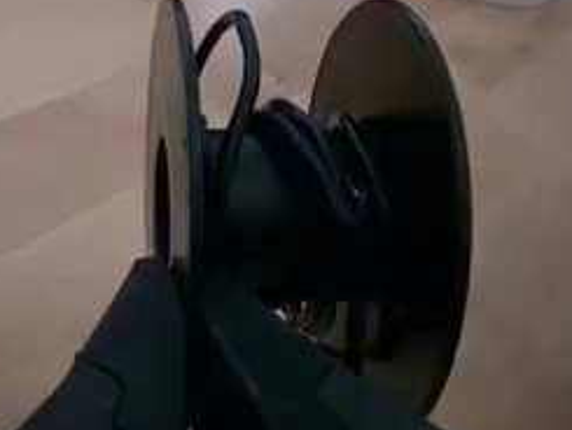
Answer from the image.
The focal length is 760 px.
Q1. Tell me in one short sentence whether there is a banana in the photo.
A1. No, there is no banana in the photo.

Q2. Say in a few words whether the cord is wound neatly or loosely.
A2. Loosely wound

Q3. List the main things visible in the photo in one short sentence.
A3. A black spool with dark cord on it, black gripper fingers and a pale brownish surface are in view.

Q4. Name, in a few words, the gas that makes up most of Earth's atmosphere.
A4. Nitrogen

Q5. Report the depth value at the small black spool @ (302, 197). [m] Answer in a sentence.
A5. Measured from the camera, the small black spool @ (302, 197) is 0.125 meters away.

